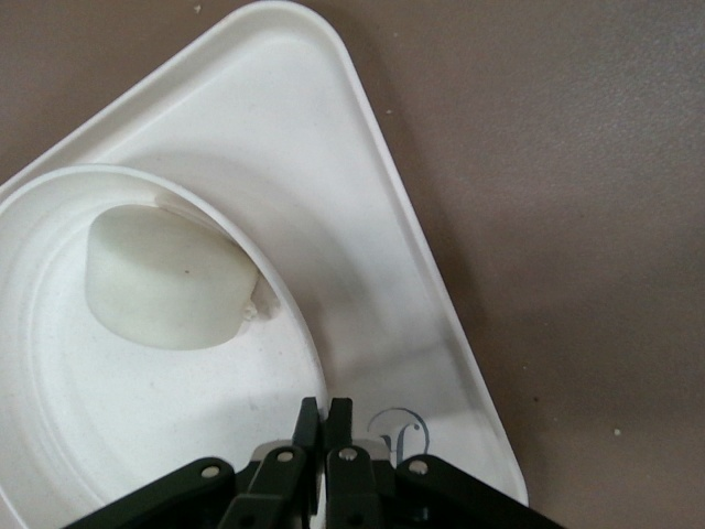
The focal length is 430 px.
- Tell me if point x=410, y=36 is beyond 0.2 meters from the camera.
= no
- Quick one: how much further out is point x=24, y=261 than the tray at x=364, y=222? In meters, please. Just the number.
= 0.039
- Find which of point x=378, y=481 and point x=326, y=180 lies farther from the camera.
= point x=326, y=180
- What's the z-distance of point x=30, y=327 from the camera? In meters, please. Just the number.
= 0.210
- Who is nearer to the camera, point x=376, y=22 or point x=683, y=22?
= point x=683, y=22
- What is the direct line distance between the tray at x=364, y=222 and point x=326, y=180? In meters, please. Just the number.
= 0.021
